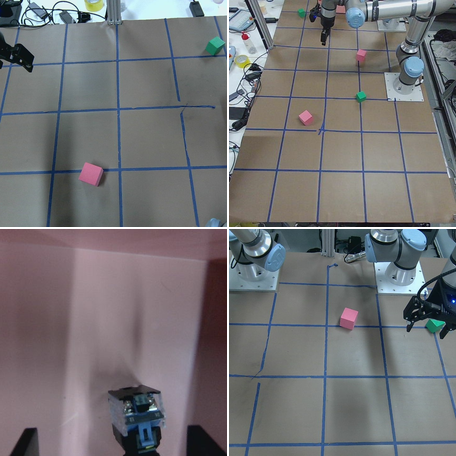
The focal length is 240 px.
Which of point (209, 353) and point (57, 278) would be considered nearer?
point (57, 278)

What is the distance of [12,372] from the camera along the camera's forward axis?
0.180 meters

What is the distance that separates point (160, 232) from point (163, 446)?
0.166 m

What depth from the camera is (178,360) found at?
0.652 ft

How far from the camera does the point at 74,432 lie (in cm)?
19.6

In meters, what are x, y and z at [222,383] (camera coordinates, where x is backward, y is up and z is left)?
(-0.207, -0.033, -0.088)

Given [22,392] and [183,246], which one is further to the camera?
[22,392]

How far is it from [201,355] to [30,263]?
0.484ft

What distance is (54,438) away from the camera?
195mm

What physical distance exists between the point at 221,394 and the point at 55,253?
6.75 inches

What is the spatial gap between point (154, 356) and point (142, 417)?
0.173ft

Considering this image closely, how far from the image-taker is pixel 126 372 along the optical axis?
194 mm

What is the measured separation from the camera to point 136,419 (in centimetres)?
16.1

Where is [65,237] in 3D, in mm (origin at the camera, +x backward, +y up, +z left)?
(-154, 67, 30)

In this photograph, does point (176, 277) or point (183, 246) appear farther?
point (176, 277)

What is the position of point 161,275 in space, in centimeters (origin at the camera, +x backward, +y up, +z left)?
(-18.5, 5.0, -3.5)

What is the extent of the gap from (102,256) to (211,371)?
0.125 meters

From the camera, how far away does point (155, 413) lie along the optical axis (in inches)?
6.51

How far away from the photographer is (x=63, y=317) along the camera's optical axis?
179 millimetres

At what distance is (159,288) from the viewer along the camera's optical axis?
0.187 meters

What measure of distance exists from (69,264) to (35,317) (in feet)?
0.149
